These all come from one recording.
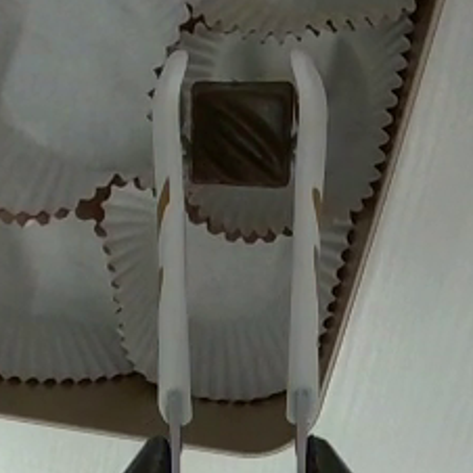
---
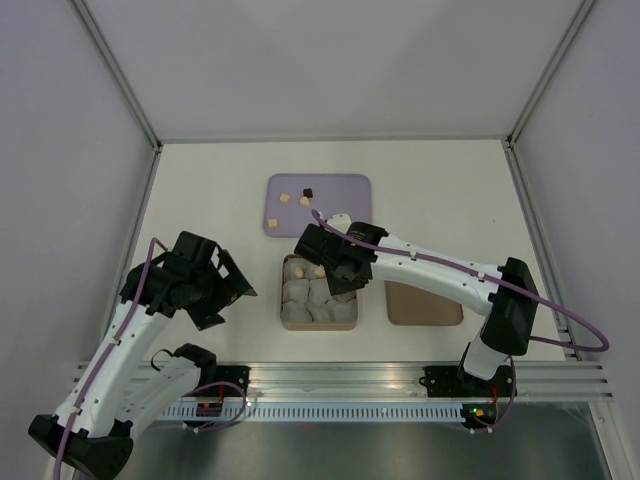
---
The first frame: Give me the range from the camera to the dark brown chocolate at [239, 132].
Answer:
Estimated at 0.191 m.
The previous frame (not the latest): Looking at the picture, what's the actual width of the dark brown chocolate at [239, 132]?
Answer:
About 0.025 m across.
